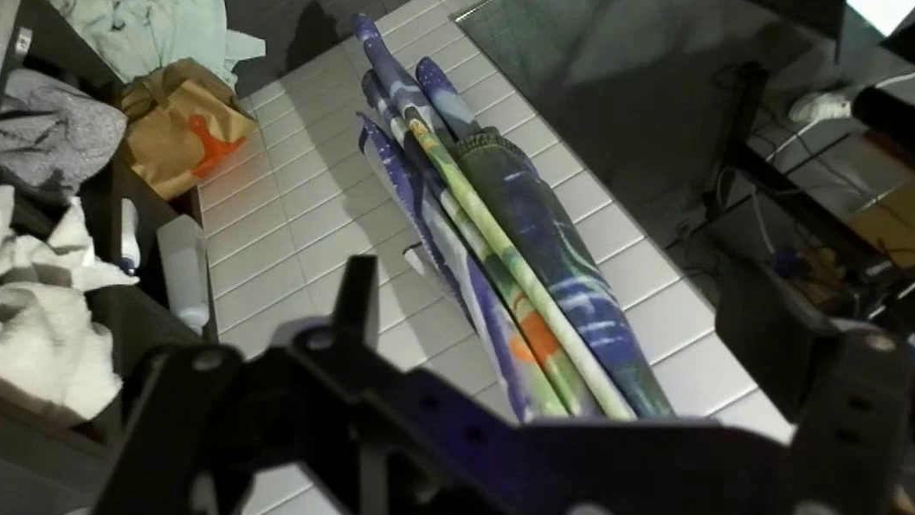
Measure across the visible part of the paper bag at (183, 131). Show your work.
True size ~ 22.0 cm
Edges: (138, 79), (215, 167)
Size in pixels = sqrt((215 - 138)**2 + (167 - 79)**2) = 117 px
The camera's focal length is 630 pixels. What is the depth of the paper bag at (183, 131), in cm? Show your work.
Depth = focal length * true size / size in pixels = 630 * 22.0 / 117 = 118.5 cm
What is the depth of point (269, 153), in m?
1.25
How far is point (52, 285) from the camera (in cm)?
68.7
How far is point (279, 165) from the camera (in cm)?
121.8
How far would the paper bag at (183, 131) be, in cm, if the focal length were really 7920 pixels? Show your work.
Depth = focal length * true size / size in pixels = 7920 * 22.0 / 117 = 1489.2 cm
